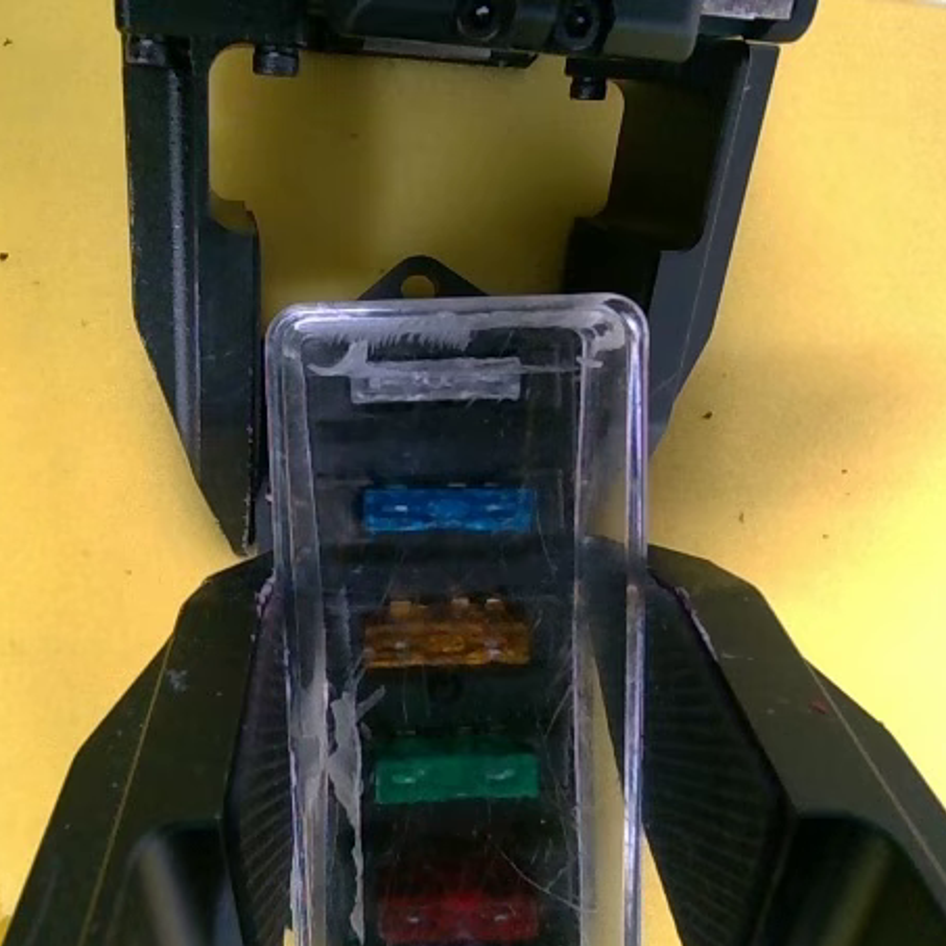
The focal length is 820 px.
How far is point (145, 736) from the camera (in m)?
0.066
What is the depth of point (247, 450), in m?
0.107
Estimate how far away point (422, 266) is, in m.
0.117
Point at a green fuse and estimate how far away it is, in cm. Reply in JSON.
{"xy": [422, 771], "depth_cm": 8.9}
